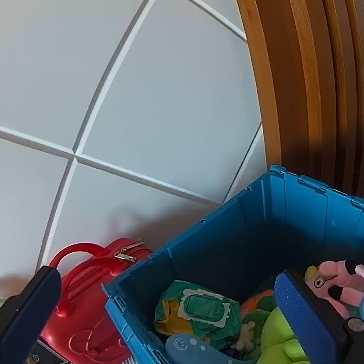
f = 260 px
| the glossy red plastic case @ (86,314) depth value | 40.4cm. |
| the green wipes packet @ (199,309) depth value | 39.9cm. |
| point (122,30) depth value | 43.7cm. |
